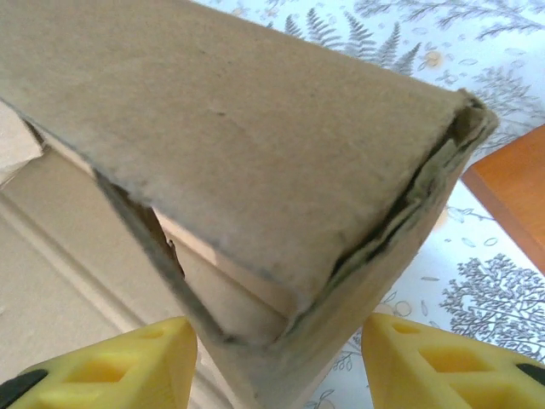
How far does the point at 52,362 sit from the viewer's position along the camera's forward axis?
0.067 m

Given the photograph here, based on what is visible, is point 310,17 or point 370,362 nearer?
point 370,362

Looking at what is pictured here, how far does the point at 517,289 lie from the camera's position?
0.181m

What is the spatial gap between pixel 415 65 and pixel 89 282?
277 millimetres

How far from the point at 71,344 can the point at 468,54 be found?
1.105ft

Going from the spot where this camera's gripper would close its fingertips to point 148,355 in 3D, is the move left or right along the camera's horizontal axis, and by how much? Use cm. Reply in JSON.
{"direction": "left", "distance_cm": 2.8}

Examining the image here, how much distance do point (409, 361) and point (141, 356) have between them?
2.16 inches

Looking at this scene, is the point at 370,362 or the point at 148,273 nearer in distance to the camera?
the point at 370,362

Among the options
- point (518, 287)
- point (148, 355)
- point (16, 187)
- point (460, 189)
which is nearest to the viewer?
point (148, 355)

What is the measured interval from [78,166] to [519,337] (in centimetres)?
30.8

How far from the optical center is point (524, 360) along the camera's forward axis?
0.213 ft

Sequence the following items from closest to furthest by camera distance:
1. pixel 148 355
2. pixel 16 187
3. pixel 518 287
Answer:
pixel 148 355, pixel 518 287, pixel 16 187

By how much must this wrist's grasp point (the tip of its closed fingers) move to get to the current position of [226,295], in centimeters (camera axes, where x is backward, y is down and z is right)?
(-11.3, 2.1, -3.1)

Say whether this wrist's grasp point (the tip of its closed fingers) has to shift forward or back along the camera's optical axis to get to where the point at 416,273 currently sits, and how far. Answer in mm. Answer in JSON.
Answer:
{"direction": "forward", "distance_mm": 100}

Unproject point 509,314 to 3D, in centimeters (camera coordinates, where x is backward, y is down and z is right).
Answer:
(-17.7, 6.0, 12.7)

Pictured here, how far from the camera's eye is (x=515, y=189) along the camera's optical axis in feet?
0.603

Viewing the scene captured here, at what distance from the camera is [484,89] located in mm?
229

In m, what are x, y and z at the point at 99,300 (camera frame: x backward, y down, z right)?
(-0.214, 0.062, -0.114)

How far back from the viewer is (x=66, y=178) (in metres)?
0.252

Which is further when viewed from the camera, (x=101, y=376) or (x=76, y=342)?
(x=76, y=342)

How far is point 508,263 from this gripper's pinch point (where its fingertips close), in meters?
0.161

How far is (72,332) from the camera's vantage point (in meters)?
0.209

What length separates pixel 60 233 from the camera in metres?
0.235

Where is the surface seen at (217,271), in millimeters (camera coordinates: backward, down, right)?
(-213, 43, -37)

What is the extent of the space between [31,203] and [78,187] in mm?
39

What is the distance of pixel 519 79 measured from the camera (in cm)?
22.7

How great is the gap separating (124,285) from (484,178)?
9.06 inches
